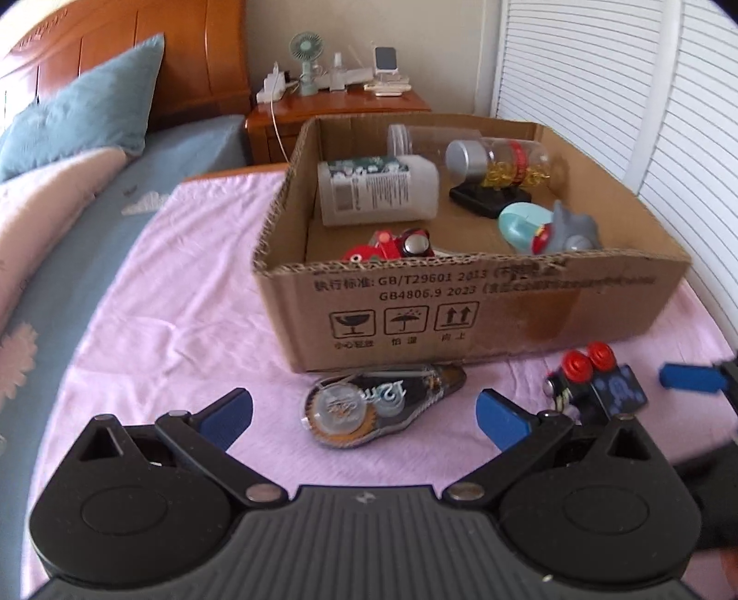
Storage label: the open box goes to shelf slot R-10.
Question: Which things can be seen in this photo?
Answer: There is a cardboard box holding bottles and small toys, a black gripper, a pink cloth, a bed with pillows, a wooden nightstand, a small fan and white shutters.

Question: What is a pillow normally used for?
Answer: It is used to support the head while resting or sleeping.

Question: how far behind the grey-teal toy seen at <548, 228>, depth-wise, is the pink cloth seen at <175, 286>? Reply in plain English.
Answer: From the camera, the pink cloth seen at <175, 286> is more distant than the grey-teal toy seen at <548, 228> by 2.3 inches.

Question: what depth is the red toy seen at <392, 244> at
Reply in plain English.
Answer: The estimated depth of the red toy seen at <392, 244> from the camera is 5.8 inches.

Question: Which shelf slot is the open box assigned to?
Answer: Slot R-10

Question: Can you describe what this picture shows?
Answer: A black gripper with blue-tipped fingers reaches towards an open box of assorted items on a pink cloth, with a bed and a wooden nightstand behind it.

